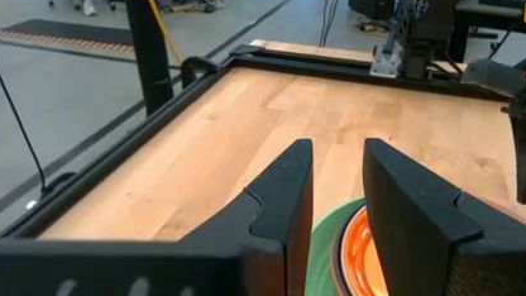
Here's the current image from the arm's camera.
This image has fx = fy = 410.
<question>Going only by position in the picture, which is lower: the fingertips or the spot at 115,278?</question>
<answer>the spot at 115,278</answer>
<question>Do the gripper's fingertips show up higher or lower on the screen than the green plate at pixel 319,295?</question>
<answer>higher</answer>
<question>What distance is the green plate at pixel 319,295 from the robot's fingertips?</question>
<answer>25.9 centimetres</answer>
